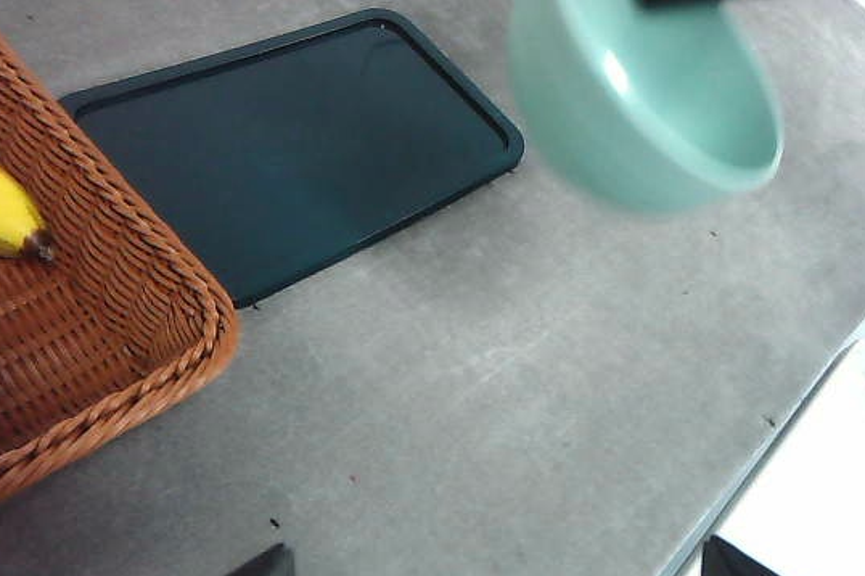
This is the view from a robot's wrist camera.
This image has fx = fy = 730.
(1) In relation to the dark tray at [286, 150], is the basket at [105, 335] right or left in the image?
Solution: Left.
(2) In image coordinates, is the teal bowl at [655, 66] located right or left of the dark tray at [286, 150]?
Solution: Right.
(3) In image coordinates, must the basket at [105, 335] move up or down to reach the dark tray at [286, 150]?
Solution: Up.
(4) Which direction in the image, down or up, should the basket at [105, 335] be moved toward the teal bowl at [655, 66]?
Solution: Up.
(5) i'm wondering: would 90cm forward take the fingertips past the dark tray at [286, 150]? (Y/N)
Solution: Y.
